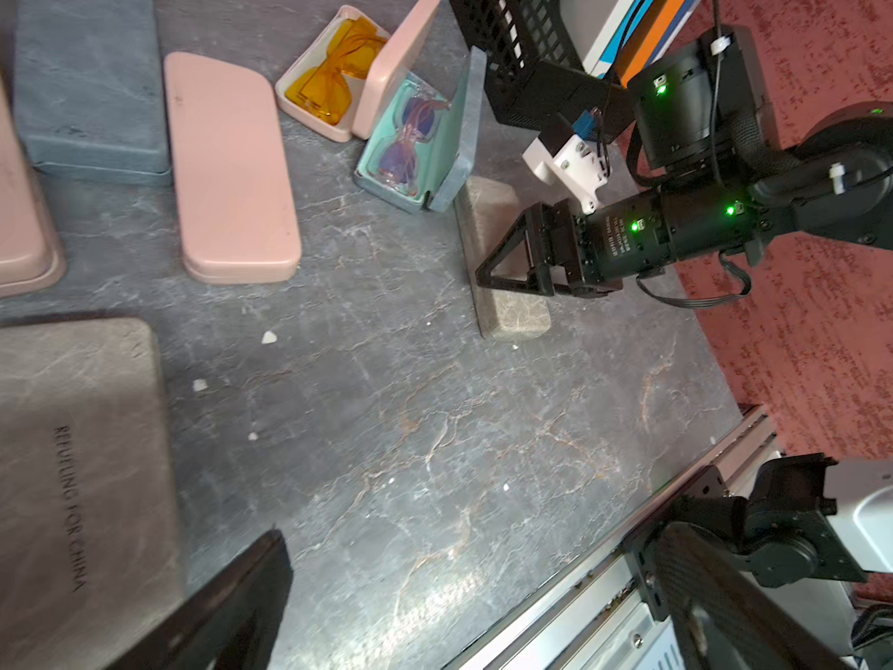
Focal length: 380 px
Operator: How far back from the lens is the lid near <395, 59> (meters)?
Robot: The camera depth at the lid near <395, 59> is 0.303 meters.
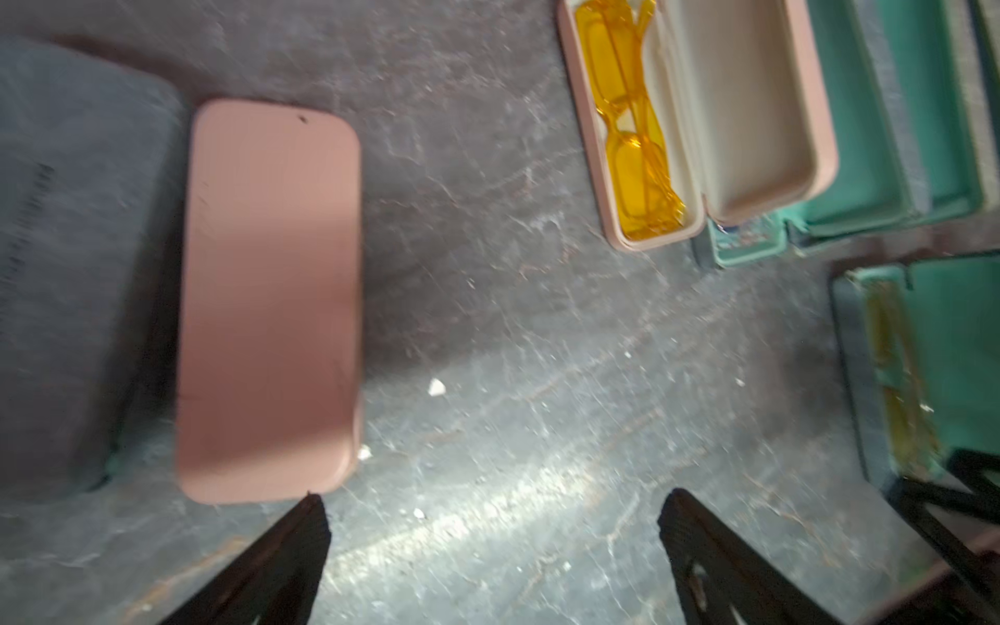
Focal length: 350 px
Operator: How far back from the lens is the pink case near <269, 367> (meters)?
Robot: The camera depth at the pink case near <269, 367> is 0.150 meters.
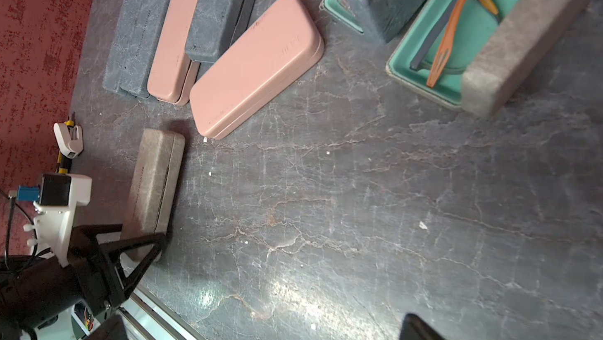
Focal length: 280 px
Operator: How far back from the lens is the skewed pink case near <278, 49> (meters)?
Robot: The camera depth at the skewed pink case near <278, 49> is 0.276 meters.
